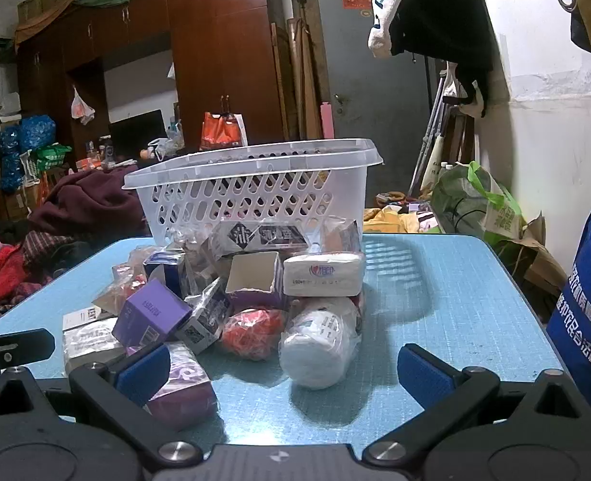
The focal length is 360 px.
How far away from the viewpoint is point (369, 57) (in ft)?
7.999

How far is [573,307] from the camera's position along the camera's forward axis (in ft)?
1.566

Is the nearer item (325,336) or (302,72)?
(325,336)

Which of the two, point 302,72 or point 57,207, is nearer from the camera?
point 57,207

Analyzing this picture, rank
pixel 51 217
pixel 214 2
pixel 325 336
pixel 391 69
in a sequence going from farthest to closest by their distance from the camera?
pixel 391 69, pixel 214 2, pixel 51 217, pixel 325 336

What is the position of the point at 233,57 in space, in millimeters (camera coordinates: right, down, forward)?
(-435, -1304, 2292)

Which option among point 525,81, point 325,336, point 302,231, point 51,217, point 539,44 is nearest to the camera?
point 325,336

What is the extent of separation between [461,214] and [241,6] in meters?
2.125

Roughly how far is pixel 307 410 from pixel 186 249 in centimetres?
18.4

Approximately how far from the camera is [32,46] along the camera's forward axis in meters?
2.400

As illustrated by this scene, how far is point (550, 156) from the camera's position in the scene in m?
0.795

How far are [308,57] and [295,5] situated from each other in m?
0.522

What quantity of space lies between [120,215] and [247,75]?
1.701 metres

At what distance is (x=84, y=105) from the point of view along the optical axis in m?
2.717

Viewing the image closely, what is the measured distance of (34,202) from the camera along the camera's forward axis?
2.476 metres

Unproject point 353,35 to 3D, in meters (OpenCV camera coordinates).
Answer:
(0.440, -1.561, 2.387)

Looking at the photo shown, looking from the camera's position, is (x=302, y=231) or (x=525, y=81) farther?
(x=525, y=81)

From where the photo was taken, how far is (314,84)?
2643 millimetres

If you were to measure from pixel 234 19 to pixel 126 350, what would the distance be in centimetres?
256.2

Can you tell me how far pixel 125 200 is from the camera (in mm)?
1071

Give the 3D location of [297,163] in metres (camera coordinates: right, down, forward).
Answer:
(0.002, -0.070, 0.321)

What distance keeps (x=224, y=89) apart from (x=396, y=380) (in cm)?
253.3

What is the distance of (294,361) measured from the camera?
0.217m
